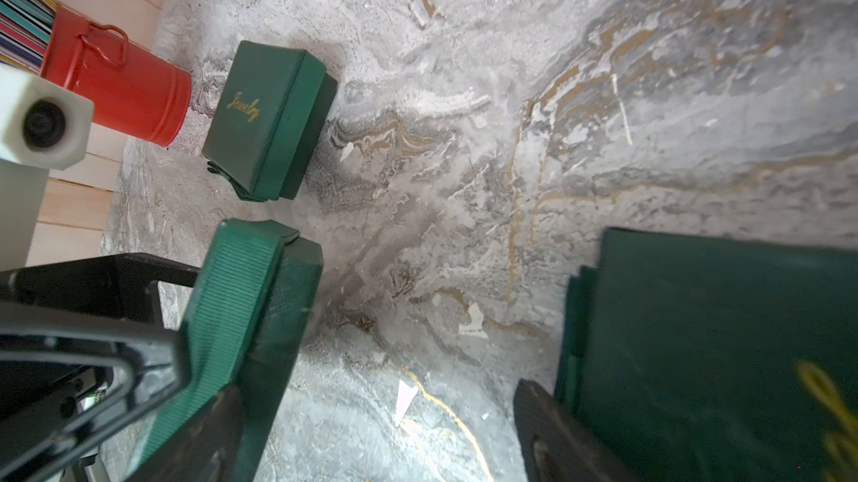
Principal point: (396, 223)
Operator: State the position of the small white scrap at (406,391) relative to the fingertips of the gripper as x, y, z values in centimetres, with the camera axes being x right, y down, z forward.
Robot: [1.0, 2.4, 5.4]
